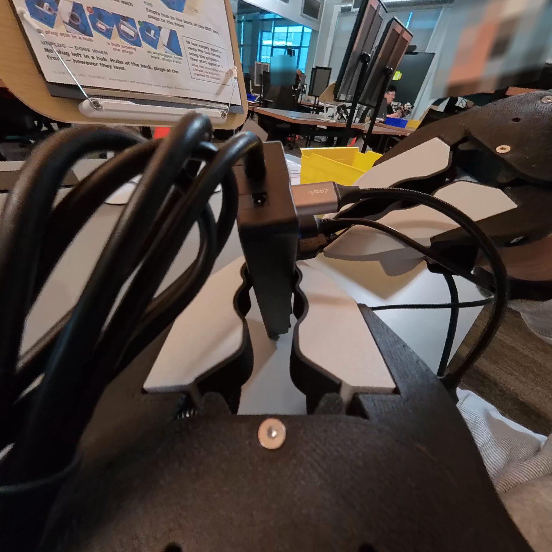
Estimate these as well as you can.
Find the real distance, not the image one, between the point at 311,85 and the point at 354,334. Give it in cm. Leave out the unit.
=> 394.3
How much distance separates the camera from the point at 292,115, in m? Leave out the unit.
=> 2.310
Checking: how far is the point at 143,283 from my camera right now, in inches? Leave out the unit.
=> 2.0
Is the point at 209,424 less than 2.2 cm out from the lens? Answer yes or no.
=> no
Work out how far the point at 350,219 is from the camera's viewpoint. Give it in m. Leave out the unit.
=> 0.132
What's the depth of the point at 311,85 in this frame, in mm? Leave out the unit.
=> 3063
